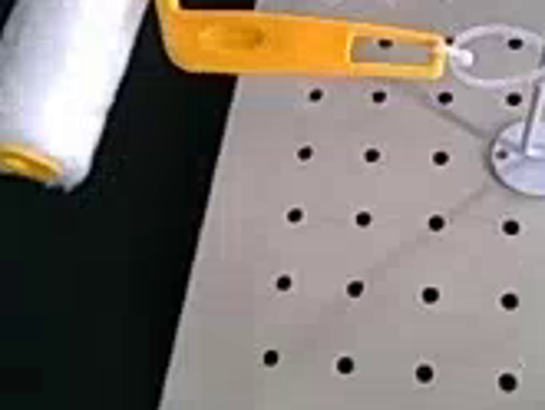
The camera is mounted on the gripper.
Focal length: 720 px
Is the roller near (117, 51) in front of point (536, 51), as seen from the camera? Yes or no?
yes
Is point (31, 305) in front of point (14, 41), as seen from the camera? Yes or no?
no
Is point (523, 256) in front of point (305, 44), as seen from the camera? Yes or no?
no
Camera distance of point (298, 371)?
0.271 metres
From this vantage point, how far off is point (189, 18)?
0.239 metres
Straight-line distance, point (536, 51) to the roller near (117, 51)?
0.176 metres
